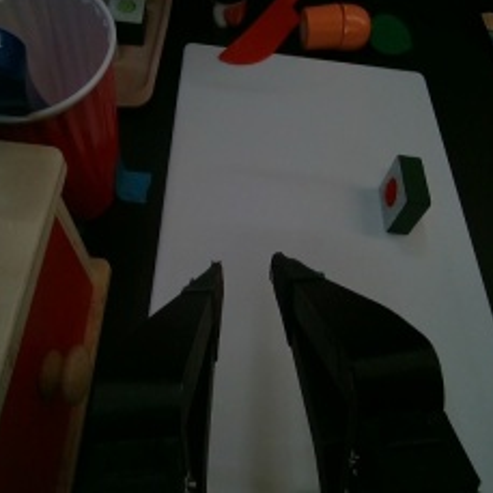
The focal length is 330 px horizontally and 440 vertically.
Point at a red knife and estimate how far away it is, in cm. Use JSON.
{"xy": [276, 22], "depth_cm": 35.7}
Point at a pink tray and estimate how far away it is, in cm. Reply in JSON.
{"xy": [136, 67], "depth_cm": 31.4}
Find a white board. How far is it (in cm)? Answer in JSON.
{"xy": [291, 158], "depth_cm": 28.5}
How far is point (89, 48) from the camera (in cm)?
21.6
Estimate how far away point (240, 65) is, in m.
0.33
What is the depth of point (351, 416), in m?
0.07
